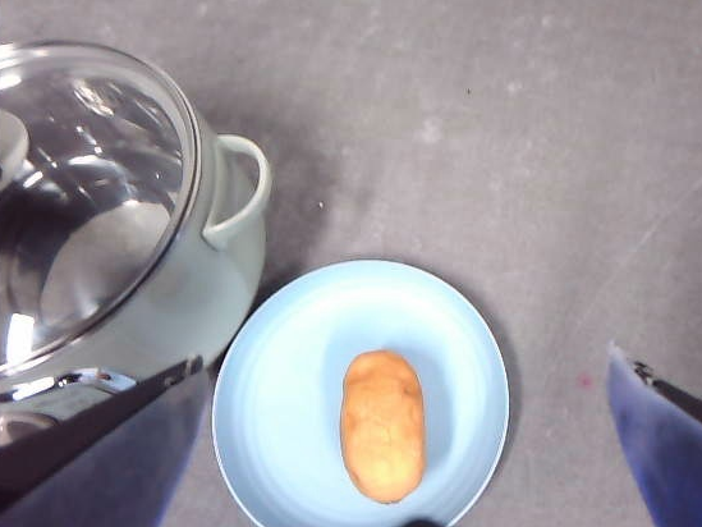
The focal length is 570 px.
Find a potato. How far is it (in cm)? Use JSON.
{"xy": [382, 425], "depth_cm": 34.6}
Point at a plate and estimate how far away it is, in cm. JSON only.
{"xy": [288, 392], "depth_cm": 41.4}
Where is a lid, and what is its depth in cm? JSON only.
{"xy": [82, 186], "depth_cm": 45.8}
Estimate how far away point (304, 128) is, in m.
0.52
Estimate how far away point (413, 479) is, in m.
0.35
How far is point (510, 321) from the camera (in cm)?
42.7
